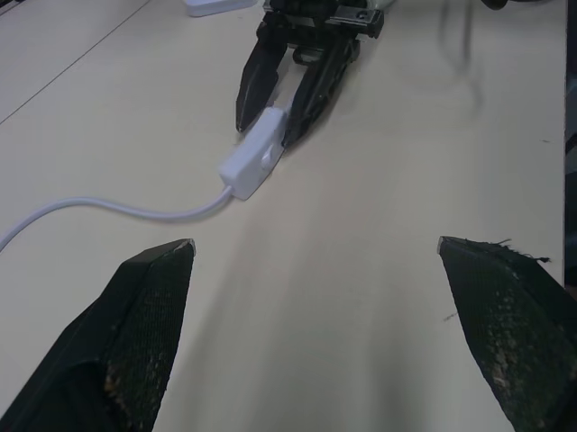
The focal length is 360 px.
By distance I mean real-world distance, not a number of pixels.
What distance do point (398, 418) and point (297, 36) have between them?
0.245m

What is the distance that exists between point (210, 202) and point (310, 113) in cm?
8.4

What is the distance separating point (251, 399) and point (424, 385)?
0.243ft

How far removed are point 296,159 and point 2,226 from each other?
0.641 feet

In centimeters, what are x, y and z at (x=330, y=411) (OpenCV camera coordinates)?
(1.8, 8.3, 14.9)

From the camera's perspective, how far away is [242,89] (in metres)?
0.243

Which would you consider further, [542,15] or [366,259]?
[542,15]

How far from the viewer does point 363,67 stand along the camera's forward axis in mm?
273

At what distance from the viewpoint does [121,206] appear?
22.2 centimetres

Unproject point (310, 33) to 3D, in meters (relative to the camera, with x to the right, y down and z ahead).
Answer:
(0.015, -0.130, 0.250)

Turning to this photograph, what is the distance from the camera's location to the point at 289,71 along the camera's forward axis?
282 millimetres

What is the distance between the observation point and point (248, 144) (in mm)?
210

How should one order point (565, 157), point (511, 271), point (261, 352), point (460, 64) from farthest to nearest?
point (460, 64) → point (565, 157) → point (261, 352) → point (511, 271)

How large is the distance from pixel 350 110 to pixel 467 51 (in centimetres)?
11.1

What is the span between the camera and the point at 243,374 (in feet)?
0.527

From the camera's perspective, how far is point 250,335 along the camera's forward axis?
6.72 inches

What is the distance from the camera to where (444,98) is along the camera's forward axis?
0.806 feet

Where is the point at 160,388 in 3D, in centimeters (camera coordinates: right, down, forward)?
(-2.8, 3.7, 7.6)

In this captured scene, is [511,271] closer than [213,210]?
Yes

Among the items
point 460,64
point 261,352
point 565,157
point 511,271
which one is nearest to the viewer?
point 511,271

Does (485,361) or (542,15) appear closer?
(485,361)

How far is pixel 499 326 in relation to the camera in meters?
0.074

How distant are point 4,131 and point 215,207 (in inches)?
8.33
